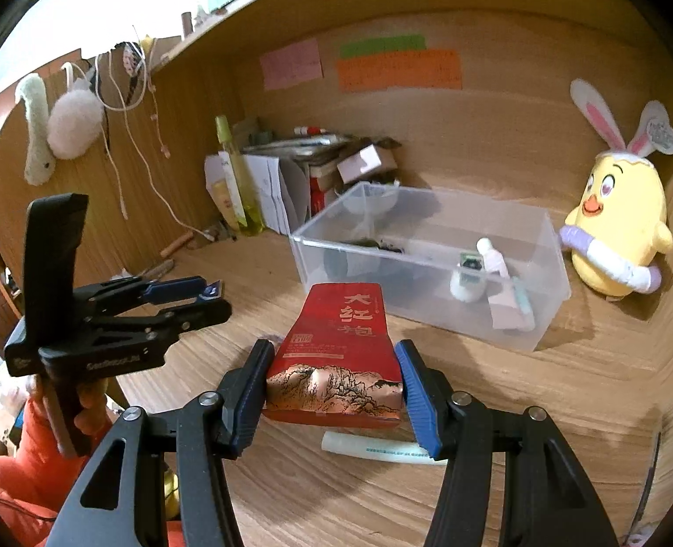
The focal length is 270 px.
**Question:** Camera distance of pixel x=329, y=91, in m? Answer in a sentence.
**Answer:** From the viewpoint of this photo, pixel x=329, y=91 is 0.41 m away.

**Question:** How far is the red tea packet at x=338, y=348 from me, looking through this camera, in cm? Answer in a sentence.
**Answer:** Measured from the camera, the red tea packet at x=338, y=348 is 12 cm away.

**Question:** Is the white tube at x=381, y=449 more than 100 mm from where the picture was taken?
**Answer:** yes

